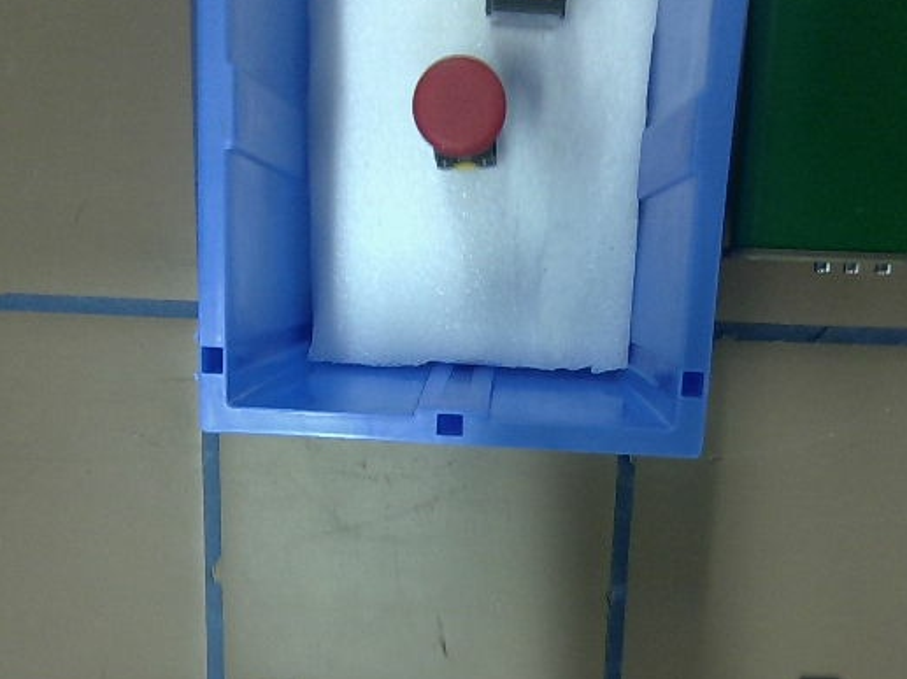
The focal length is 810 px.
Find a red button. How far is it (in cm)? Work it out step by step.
Pixel: (460, 93)
Endpoints: (459, 57), (459, 157)
Size in pixels = 157 - 57 = 100 px
Actual size ≈ 3.9 cm
Distance = focal length * actual size / size in pixels = 810 * 3.9 / 100 = 31.6 cm
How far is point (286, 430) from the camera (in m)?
0.326
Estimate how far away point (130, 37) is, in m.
0.432
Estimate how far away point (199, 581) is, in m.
0.484
